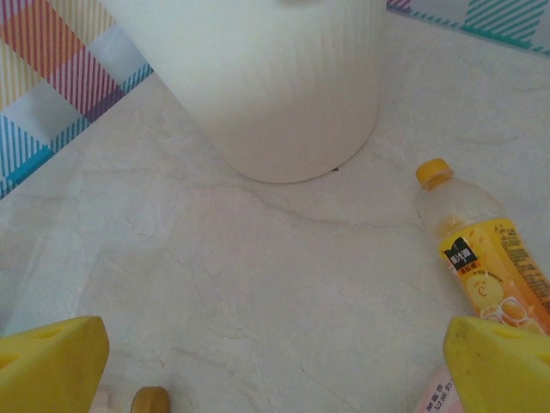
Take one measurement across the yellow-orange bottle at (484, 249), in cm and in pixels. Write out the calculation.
Real size: about 5.9 cm
Edges: (451, 271), (516, 229)
Size in pixels = sqrt((516 - 451)^2 + (271 - 229)^2) = 77 px
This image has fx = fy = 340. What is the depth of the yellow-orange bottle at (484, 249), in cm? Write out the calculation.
Distance from the camera = focal length * real size / size in pixels = 340 * 5.9 / 77 = 26.1 cm
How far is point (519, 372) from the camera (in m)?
0.067
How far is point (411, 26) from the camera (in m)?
0.484
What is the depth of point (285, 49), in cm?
24.2
